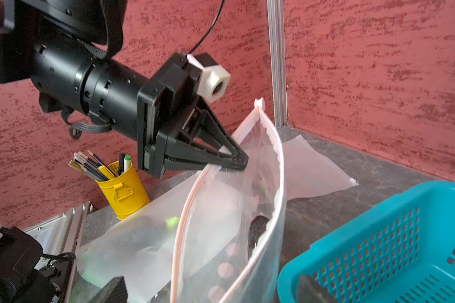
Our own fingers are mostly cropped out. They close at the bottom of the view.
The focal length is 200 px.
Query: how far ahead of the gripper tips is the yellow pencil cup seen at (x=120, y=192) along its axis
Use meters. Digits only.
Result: 0.339
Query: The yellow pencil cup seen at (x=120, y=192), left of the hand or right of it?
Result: left
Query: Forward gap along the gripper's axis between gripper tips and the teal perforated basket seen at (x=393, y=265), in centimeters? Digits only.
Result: 12.2
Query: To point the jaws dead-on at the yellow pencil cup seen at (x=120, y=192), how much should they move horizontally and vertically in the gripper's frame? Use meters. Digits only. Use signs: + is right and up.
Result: -0.214, -0.155
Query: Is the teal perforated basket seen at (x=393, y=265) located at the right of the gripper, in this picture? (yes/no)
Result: Yes
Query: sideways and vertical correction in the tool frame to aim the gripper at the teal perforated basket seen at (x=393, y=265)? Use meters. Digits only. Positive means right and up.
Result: 0.234, -0.126
